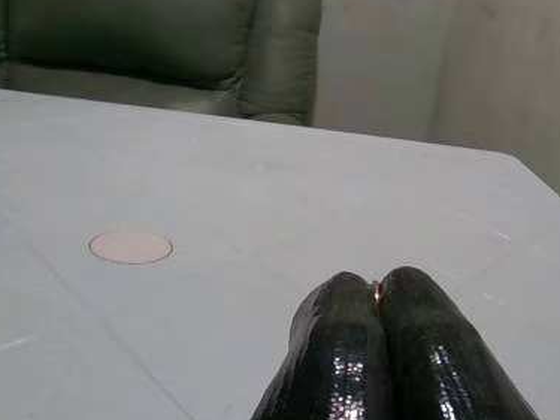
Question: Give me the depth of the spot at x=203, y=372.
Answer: About 27.8 cm from the camera.

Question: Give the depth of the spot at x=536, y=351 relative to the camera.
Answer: About 32.8 cm.

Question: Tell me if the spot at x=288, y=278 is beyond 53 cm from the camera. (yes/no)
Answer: no

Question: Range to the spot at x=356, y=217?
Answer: Looks like 49.4 cm.

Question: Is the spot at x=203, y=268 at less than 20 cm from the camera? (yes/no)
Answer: no

